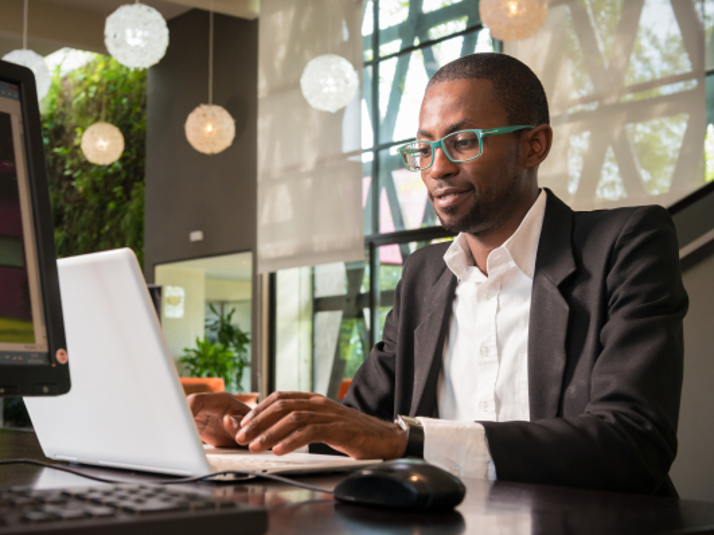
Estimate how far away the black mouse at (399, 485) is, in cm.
81.6
